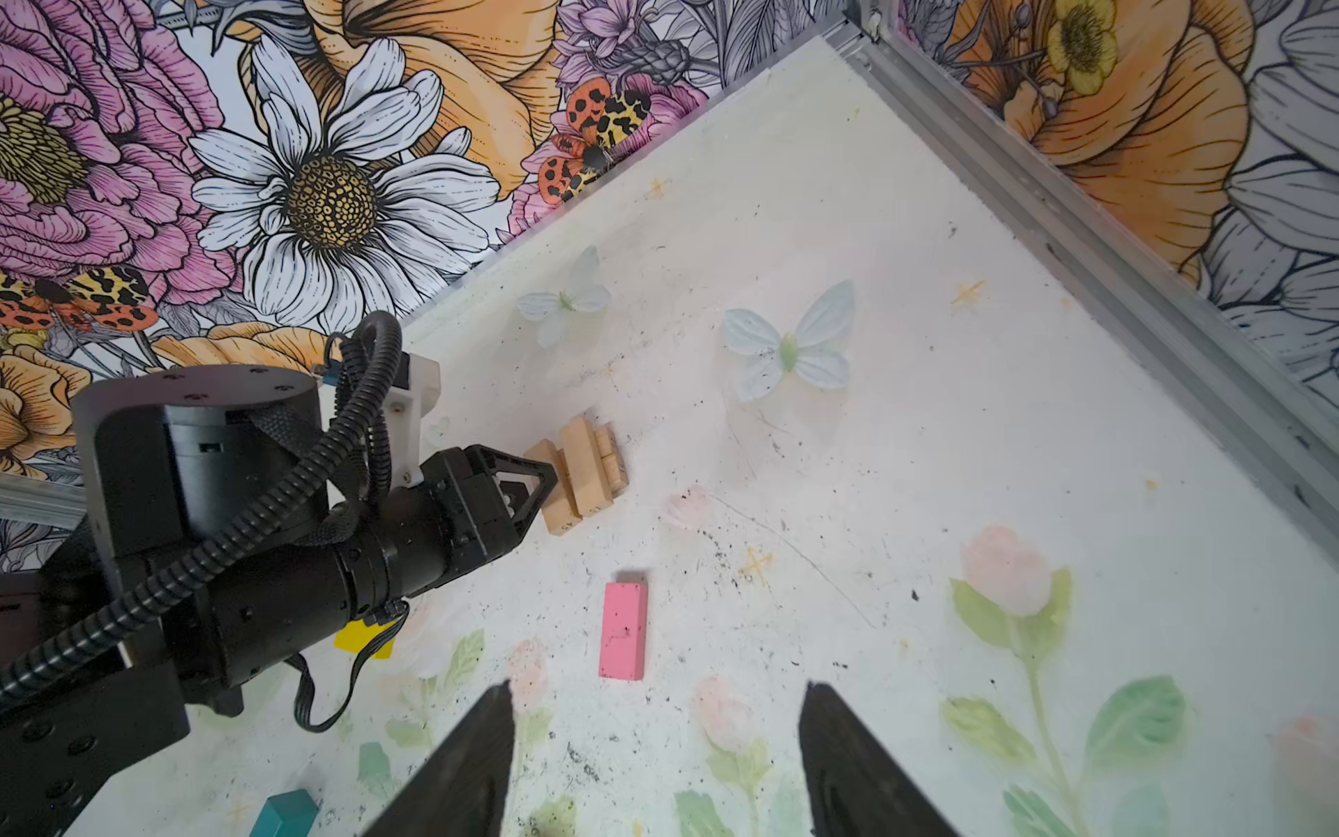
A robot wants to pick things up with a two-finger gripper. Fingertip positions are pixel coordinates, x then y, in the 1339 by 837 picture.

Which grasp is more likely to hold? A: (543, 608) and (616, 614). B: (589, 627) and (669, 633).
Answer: B

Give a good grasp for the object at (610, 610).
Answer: [[598, 628], [660, 633]]

